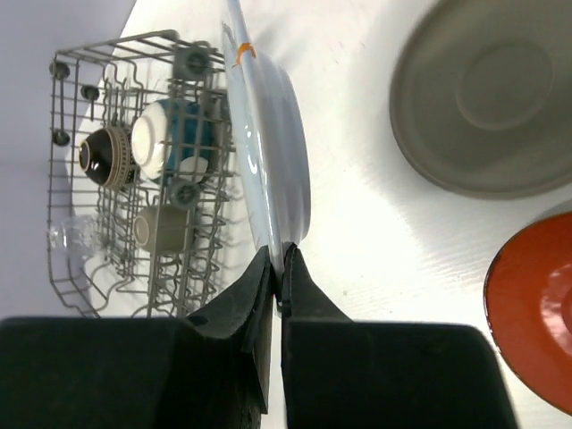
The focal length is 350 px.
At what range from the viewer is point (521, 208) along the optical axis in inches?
8.37

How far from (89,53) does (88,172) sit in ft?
0.793

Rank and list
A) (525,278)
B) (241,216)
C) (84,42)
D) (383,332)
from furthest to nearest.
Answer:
1. (84,42)
2. (241,216)
3. (525,278)
4. (383,332)

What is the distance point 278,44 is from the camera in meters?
0.344

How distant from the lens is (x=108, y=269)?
27.20 inches

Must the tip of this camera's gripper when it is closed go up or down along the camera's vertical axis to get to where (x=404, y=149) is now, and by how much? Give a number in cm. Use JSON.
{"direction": "up", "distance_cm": 6.3}

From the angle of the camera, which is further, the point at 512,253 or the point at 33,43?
the point at 33,43

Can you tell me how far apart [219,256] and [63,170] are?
0.687 m

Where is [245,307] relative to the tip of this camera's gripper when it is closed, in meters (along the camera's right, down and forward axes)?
(-0.006, 0.004, -0.066)

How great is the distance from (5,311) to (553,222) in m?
0.936

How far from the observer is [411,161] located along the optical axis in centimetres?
24.7

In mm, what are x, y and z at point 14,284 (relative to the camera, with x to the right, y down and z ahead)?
(-605, 156, 754)

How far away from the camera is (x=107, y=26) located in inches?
23.85

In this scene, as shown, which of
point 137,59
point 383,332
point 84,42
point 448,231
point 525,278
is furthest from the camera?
point 84,42

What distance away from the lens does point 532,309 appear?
0.658 ft

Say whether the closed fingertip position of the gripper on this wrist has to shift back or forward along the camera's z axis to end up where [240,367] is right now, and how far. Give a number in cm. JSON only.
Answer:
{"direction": "back", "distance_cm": 9.0}

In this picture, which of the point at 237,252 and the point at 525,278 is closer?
the point at 525,278

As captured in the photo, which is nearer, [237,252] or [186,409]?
[186,409]

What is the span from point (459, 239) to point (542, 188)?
0.059 meters

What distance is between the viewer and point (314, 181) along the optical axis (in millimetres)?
322

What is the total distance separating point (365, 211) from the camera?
0.947ft

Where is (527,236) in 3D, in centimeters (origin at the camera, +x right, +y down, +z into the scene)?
(13.5, 1.4, 20.0)

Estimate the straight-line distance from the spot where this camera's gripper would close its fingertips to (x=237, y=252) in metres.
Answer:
0.266

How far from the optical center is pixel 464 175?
0.742 ft

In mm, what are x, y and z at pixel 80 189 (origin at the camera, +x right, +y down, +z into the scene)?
(-474, -53, 778)

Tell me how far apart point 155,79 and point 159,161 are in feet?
0.640

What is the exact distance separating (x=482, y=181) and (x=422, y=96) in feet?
0.235
